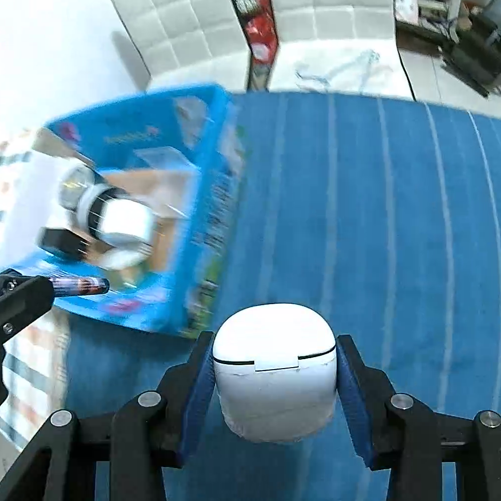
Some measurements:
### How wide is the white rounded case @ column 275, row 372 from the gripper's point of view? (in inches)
~1.7 inches

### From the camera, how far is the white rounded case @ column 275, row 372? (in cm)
~9.8 centimetres

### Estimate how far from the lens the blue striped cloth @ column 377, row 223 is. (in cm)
~32.0 centimetres

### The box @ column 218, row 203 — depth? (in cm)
~29.8 centimetres

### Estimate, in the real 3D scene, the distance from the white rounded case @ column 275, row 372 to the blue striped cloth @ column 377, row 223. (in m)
~0.261 metres

